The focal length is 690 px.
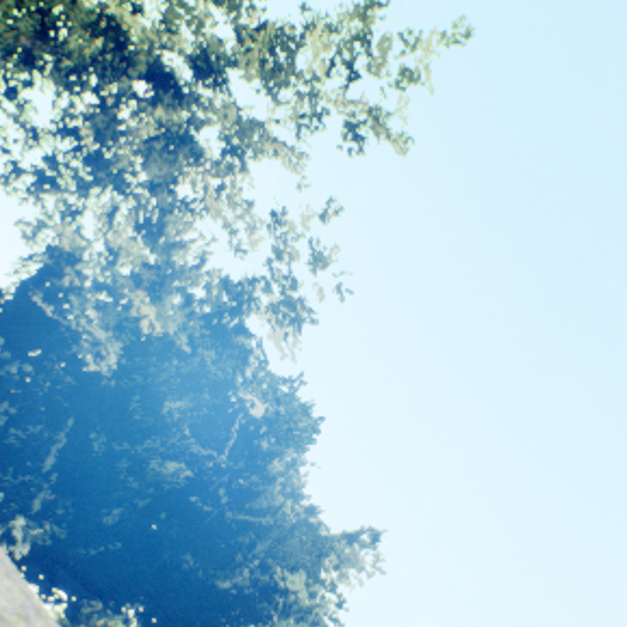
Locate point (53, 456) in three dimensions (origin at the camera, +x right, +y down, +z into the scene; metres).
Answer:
(-17.24, 9.58, 43.85)

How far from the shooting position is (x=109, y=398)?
4832cm

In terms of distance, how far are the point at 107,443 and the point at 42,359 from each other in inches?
294

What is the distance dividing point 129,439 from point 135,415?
2.23 m

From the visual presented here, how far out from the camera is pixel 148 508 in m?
49.8

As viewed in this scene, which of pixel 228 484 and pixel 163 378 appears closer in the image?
pixel 163 378

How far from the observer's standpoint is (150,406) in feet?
157

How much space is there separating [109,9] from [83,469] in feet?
122

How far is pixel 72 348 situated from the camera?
50.2 meters

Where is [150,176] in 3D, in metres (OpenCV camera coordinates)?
(-6.28, -4.87, 27.47)

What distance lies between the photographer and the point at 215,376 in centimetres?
5069

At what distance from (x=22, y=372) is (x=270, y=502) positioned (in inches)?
761

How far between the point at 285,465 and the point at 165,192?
30870mm

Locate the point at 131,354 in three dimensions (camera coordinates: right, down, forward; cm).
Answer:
(-1360, 339, 5085)

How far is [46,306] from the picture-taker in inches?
1917

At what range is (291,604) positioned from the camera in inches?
1790

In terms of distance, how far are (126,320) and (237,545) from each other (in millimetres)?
19194

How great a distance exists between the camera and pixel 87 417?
5157cm

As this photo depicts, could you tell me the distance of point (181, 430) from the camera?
50690 millimetres
